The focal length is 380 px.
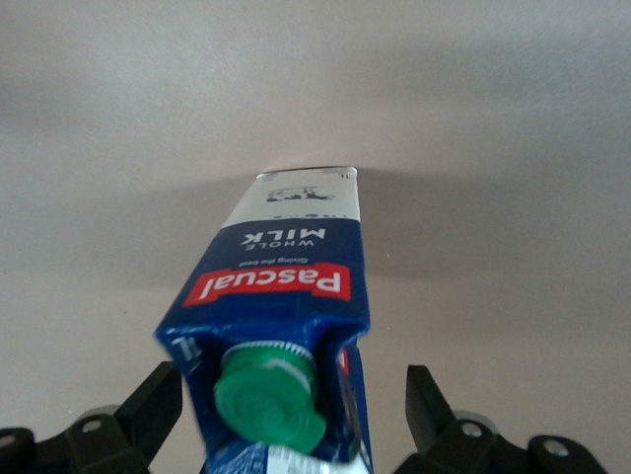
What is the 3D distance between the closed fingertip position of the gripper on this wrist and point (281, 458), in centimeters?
4.3

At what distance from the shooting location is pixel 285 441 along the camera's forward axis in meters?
0.115

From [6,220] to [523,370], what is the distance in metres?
0.464

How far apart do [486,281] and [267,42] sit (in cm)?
24.5

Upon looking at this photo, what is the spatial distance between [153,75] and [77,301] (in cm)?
21.0

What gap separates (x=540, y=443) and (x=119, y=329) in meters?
0.345

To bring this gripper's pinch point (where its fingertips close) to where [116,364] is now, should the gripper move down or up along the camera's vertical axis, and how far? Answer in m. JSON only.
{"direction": "down", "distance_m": 0.056}

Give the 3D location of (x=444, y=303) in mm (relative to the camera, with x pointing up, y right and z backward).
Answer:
(-53, 107, -324)

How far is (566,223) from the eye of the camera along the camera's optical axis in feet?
0.953

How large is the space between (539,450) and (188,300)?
0.110 m

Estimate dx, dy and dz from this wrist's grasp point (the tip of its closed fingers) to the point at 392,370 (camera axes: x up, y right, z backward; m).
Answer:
(-0.059, 0.080, -0.193)

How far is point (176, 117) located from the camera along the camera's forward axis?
0.265 metres

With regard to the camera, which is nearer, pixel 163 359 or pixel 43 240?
pixel 43 240

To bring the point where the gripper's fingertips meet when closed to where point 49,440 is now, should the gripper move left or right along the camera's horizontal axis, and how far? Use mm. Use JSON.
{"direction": "left", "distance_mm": 64}

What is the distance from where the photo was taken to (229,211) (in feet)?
0.965

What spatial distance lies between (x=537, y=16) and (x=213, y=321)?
262 millimetres

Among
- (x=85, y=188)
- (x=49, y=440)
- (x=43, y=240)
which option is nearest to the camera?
(x=49, y=440)

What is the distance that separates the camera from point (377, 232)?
29.8 cm

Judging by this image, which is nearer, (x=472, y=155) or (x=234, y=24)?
(x=234, y=24)

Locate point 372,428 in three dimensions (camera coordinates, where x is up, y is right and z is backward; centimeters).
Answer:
(-19.1, 5.5, -38.9)

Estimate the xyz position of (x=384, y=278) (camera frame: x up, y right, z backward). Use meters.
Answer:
(-0.031, 0.054, -0.315)

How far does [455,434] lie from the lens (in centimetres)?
10.3

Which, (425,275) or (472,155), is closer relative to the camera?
(472,155)

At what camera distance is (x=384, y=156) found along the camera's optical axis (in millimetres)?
273

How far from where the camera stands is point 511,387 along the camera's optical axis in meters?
0.362

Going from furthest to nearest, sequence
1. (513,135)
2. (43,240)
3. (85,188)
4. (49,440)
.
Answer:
(43,240) → (85,188) → (513,135) → (49,440)

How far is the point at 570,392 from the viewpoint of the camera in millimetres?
364
